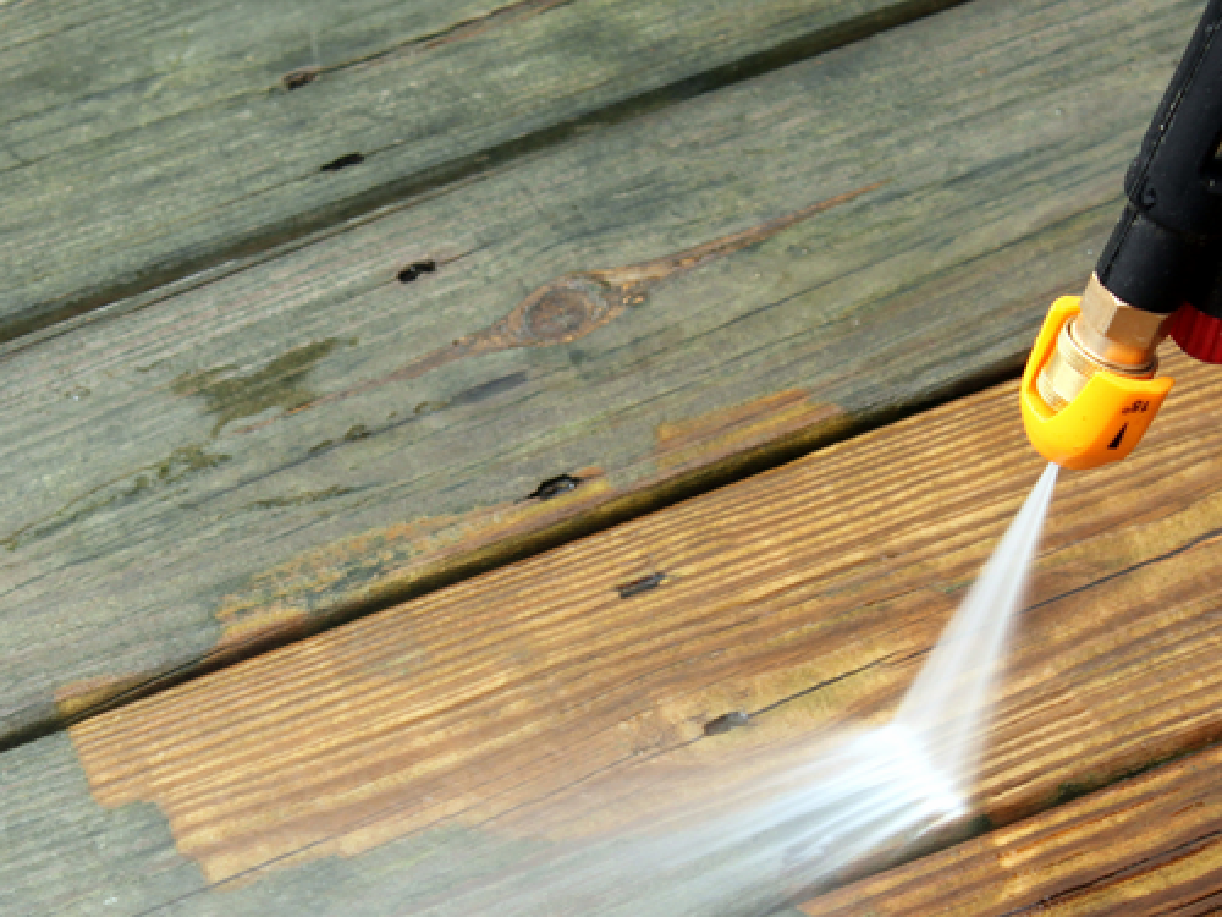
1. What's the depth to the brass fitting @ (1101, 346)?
About 39.8 centimeters
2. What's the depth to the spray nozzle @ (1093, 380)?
About 39.7 centimeters
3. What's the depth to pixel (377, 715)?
About 44.9 centimeters
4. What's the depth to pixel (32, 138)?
About 54.3 centimeters
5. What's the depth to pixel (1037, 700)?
About 44.1 centimeters
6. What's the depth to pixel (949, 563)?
About 45.7 centimeters
